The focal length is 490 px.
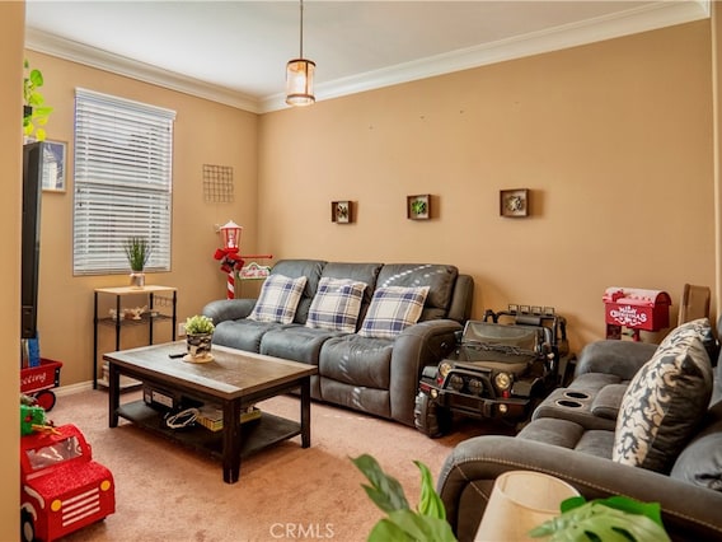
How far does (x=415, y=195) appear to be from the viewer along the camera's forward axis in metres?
4.24

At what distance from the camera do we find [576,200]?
3.51 m

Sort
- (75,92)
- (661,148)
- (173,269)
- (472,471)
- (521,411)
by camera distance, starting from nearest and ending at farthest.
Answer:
(472,471) < (521,411) < (661,148) < (75,92) < (173,269)

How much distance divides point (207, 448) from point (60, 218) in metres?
2.41

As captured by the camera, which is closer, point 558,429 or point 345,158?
point 558,429

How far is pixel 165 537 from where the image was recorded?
6.54 ft

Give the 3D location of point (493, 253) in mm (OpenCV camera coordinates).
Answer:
(1038, -134, 3871)

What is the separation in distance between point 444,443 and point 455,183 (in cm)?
206

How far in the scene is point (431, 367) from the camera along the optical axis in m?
3.04

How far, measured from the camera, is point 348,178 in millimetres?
4652

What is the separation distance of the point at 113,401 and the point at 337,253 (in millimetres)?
2338

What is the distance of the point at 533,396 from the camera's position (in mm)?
2763

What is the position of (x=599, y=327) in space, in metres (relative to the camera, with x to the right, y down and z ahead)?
(1.65, 0.39, 3.43)

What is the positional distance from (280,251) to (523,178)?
8.52 ft

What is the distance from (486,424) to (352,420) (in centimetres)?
89

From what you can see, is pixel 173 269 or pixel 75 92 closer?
pixel 75 92

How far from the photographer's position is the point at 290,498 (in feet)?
7.59

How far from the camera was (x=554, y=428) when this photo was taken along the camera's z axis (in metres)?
1.99

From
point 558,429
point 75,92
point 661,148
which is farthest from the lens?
point 75,92

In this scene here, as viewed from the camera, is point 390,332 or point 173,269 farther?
point 173,269

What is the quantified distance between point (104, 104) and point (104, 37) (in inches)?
23.5

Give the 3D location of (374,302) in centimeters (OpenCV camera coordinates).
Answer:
(11, 25, 393)

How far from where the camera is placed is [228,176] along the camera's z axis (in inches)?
201
